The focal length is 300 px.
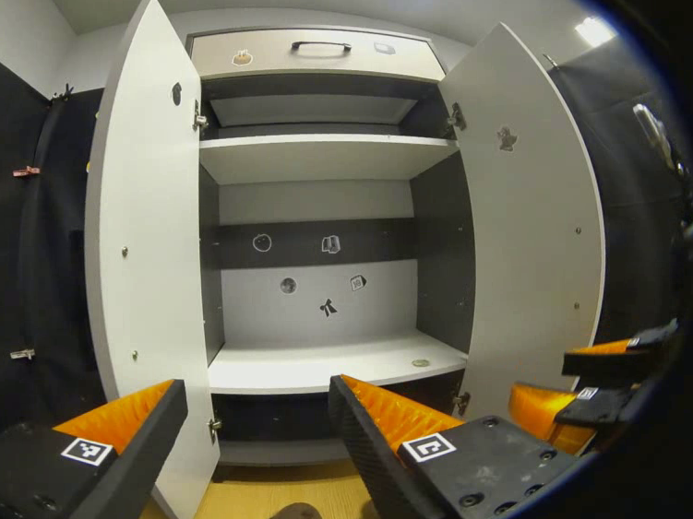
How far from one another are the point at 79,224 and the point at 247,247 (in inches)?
24.81

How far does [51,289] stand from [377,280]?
104.3cm

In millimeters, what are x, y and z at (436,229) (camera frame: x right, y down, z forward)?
(215, -76, 673)

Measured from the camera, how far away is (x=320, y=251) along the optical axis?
0.743 metres

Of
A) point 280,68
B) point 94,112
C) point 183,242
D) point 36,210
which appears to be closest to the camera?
point 183,242

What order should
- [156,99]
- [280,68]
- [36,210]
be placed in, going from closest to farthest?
[156,99], [280,68], [36,210]

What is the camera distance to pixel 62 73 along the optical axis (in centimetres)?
60.9

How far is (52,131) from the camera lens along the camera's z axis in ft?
1.904

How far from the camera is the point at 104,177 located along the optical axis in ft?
0.495

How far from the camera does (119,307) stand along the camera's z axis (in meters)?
0.173

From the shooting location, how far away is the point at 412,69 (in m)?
0.497

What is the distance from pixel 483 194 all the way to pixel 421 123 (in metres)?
0.296

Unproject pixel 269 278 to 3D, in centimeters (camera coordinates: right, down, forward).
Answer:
(-18.7, 5.6, 71.2)

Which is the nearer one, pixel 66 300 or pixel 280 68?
pixel 280 68

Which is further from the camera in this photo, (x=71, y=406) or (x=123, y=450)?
(x=71, y=406)

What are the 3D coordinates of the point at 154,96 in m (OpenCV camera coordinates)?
(-0.191, -0.204, 0.222)

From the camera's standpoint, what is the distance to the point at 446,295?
0.635 metres

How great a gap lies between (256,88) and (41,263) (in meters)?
0.924

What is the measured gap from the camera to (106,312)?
0.505ft

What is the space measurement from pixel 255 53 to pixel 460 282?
65.5 centimetres

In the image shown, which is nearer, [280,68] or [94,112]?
[280,68]

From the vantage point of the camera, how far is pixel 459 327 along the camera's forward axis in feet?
1.871

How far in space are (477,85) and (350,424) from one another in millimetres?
541
